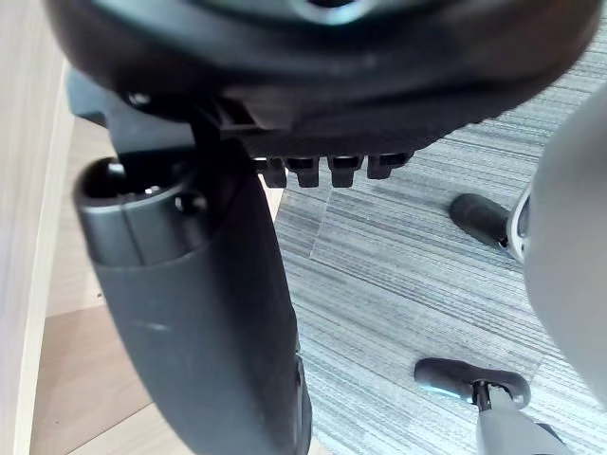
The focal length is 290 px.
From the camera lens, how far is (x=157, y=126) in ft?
0.163

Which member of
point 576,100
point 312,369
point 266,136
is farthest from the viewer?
point 312,369

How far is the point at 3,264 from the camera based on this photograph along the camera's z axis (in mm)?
311

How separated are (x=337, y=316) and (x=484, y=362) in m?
0.301

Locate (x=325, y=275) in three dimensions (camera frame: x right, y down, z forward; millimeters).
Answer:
(38, 105, 673)

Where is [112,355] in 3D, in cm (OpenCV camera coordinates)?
(-41.2, 26.2, 59.4)

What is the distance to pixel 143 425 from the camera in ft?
1.599

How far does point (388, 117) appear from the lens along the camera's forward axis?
0.174 ft

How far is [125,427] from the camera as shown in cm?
46.9

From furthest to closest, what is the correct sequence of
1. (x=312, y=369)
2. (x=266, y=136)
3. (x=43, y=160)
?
(x=312, y=369) > (x=43, y=160) > (x=266, y=136)

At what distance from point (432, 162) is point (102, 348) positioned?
78.9 cm

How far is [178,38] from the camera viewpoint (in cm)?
3.8

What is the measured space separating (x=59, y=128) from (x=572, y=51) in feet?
1.218

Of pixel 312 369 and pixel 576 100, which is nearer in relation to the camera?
pixel 576 100

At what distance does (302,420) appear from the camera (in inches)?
3.60

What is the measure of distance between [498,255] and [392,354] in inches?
11.57

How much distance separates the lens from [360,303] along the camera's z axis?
64.3 cm

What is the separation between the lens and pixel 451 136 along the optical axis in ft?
1.857

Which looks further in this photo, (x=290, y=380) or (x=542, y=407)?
(x=542, y=407)

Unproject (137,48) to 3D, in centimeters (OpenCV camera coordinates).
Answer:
(-2.4, -2.6, 4.0)

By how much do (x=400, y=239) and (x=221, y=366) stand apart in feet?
1.928

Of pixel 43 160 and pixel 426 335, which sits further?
pixel 426 335

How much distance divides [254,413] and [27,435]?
0.480 m
